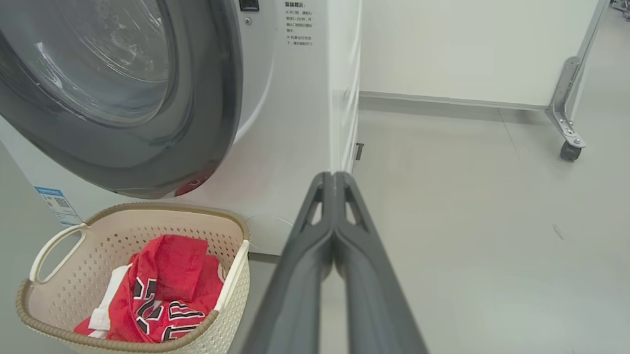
Between point 623,74 and point 23,15, the lens is nearest to point 23,15.
Taking point 126,180 as the reference, point 528,298 is farther away by 8.8 cm.
The scene depth at point 116,150 is 46.0 cm.
Point 222,199 lies at roughly 54.0 cm from the camera.
Measured from the camera, point 260,129 is 44.1 cm away.
The distance from point 260,129 to point 623,74 is 168.3 cm.
